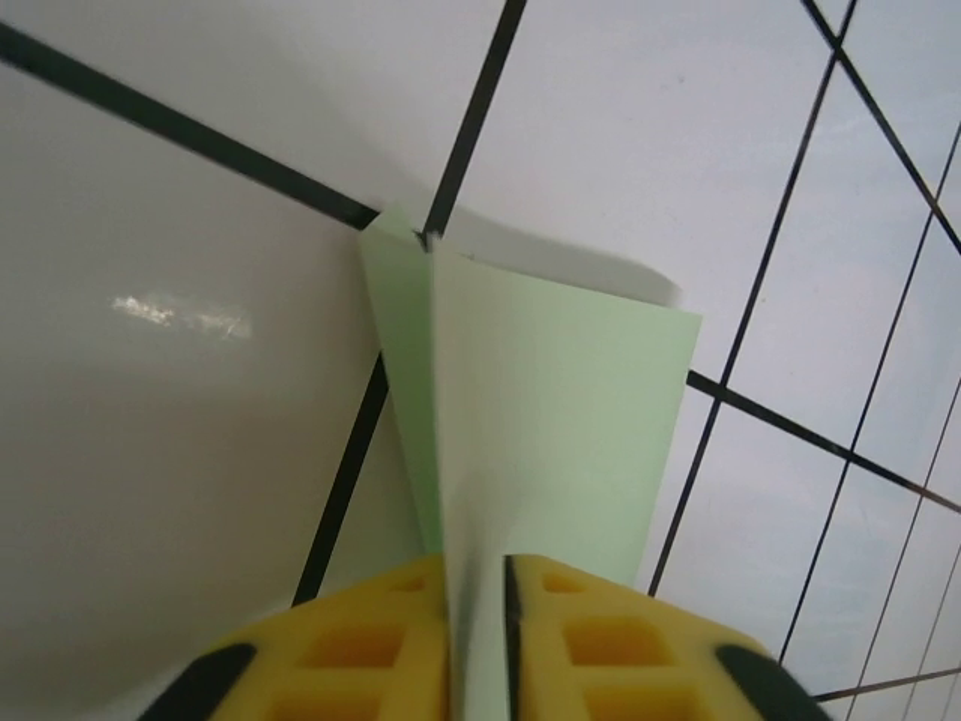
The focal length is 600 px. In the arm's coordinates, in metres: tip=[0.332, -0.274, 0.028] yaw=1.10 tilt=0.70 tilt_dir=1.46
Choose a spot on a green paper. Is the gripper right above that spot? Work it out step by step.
Green paper: pixel (395, 262)
Where the gripper would land: (419, 530)
Gap right in the image ≈ -0.003 m
Gap up in the image ≈ 0.049 m
Image right, in the arm's axes = (cos(yaw), sin(yaw)) = (cos(1.10), sin(1.10)) = (0.454, 0.891)
Image up, in the arm's axes = (-sin(yaw), cos(yaw)) = (-0.891, 0.454)
Move = gap right × image right + gap up × image up = -0.003 × (0.454, 0.891) + 0.049 × (-0.891, 0.454) = (-0.045, 0.020) m
Goal = tip + move = (0.332, -0.274) + (-0.045, 0.020) = (0.287, -0.254) m
Distance to move = √((-0.045)² + 0.020²) = 0.049 m
Lined up (within 0.02 m)? 0.049 ≥ 0.02, so no
